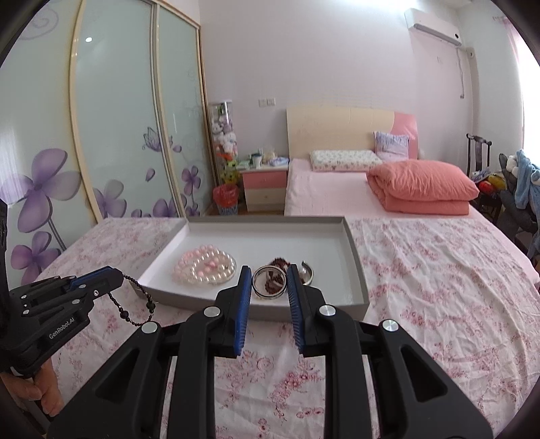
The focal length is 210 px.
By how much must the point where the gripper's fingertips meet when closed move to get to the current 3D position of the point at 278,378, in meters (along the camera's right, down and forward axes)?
(0.008, 0.119, 0.032)

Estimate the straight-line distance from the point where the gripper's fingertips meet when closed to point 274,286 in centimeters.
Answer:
14.3

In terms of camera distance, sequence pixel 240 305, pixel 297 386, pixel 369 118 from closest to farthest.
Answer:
pixel 240 305, pixel 297 386, pixel 369 118

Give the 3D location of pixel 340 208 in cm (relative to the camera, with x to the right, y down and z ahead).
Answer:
(40.1, -6.3, 113.1)

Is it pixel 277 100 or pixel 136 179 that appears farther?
pixel 277 100

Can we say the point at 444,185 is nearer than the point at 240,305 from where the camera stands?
No

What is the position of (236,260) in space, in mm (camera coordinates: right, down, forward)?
(-54, 68, 334)

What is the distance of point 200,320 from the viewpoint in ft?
0.228

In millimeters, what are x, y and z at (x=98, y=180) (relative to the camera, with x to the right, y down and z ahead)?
(-923, -209, 824)

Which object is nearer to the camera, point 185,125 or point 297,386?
point 297,386

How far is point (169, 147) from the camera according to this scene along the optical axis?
144.9cm

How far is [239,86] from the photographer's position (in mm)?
1887

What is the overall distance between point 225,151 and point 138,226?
171.5 cm

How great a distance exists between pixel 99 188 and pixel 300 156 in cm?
182.9

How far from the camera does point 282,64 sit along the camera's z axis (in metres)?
1.724

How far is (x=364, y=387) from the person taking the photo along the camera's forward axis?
0.129 feet

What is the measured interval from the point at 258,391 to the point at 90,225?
1.076 m

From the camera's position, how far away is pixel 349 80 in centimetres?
170.6

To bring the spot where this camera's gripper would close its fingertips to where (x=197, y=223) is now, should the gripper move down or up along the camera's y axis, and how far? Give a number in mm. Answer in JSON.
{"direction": "up", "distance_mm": 29}

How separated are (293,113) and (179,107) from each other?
1115 mm

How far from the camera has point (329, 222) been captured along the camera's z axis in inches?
14.87

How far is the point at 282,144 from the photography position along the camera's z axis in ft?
7.019

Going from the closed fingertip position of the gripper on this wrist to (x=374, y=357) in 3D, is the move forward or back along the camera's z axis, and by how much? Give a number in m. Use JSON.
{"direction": "back", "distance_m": 0.070}

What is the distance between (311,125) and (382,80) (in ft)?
3.295

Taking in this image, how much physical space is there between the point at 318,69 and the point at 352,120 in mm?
649

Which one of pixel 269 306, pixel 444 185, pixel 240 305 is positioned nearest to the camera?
pixel 240 305

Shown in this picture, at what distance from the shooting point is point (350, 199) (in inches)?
48.39
